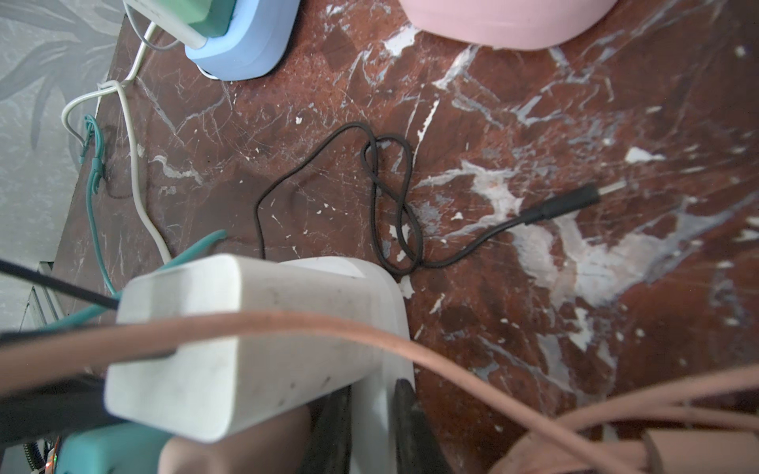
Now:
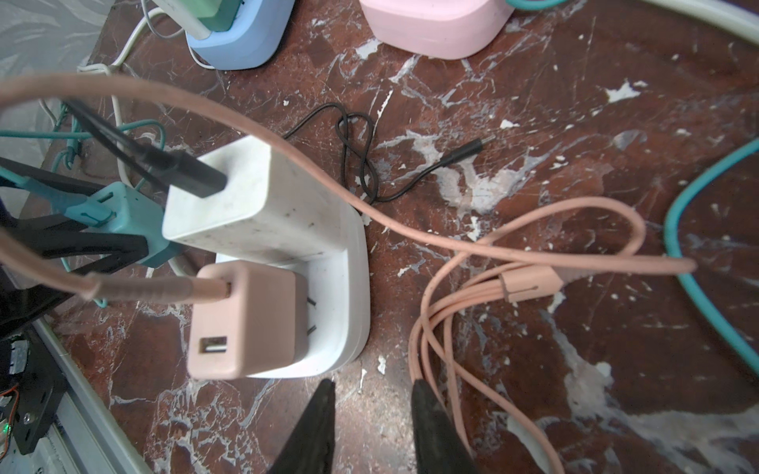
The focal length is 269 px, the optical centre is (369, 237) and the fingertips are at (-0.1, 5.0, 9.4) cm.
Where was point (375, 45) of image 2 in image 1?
[411, 35]
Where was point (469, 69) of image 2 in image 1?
[563, 63]
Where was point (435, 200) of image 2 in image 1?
[512, 273]
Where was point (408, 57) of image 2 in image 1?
[461, 50]
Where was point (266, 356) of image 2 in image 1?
out of view
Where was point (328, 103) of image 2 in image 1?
[350, 123]
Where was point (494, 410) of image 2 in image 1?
out of view
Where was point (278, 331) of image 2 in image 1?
out of view
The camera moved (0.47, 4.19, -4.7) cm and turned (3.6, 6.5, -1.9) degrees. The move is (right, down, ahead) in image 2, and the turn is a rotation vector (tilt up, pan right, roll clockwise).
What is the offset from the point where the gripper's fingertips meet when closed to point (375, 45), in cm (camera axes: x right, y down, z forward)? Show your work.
Same point in image 1: (411, 35)
Lens distortion: small, but non-square pixels can throw off triangulation
Depth ≈ 19.9 cm
Right of the camera ≈ 0.4 cm
Down from the camera ≈ -13.4 cm
Offset = (right, down, depth) − fingertips = (0.4, -13.4, 19.9) − (-0.1, 5.0, 9.4) = (0.5, -18.4, 10.5) cm
Between the fingers? no
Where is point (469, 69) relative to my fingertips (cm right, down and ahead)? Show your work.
Same point in image 1: (563, 63)
Lens distortion: small
With the camera's turn undone = (563, 63) rotated by (-3.6, -6.5, 1.9) degrees = (519, 102)
Disparity in x = 519 − 469 = 50 px
Pixels from centre = 519 − 369 = 150 px
Depth = (focal length × move right − pixels from centre × move ahead) ÷ disparity = (269 × 0.47 − 150 × (-4.7)) ÷ 50 = (126.43 − (-705)) ÷ 50 = 831.43 ÷ 50 = 16.6 cm
Right of the camera ≈ 6.2 cm
Down from the camera ≈ -9.8 cm
Offset = (right, down, depth) − fingertips = (6.2, -9.8, 16.6) − (-0.1, 5.0, 9.4) = (6.3, -14.8, 7.2) cm
Between the fingers? no
